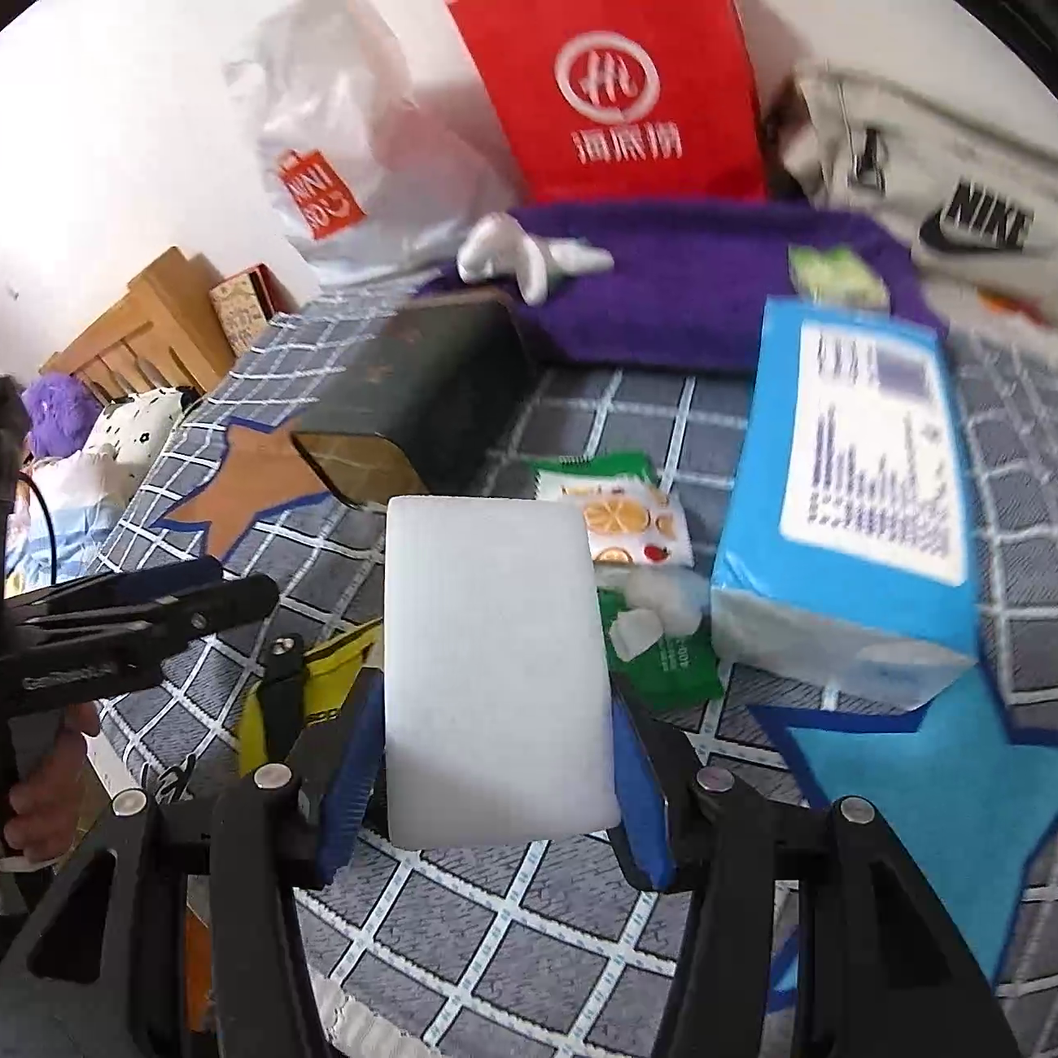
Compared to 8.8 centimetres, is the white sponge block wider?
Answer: No.
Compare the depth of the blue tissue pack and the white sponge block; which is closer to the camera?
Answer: Closer: the white sponge block
